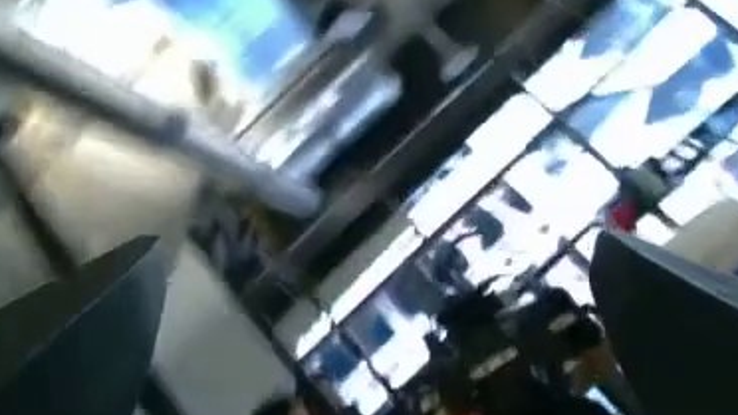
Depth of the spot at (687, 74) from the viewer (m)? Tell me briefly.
Close to 3.4 m.

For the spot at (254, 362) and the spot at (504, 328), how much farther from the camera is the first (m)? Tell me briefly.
It's 2.9 m deeper.

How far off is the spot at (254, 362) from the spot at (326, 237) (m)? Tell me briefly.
0.8 m

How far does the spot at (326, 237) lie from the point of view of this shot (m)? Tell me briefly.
Somewhere near 3.7 m.

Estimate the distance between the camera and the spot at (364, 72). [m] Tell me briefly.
Around 3.8 m.

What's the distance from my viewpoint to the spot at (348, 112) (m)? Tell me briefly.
It's about 3.8 m away.

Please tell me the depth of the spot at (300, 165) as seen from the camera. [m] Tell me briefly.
The depth is 3.8 m.

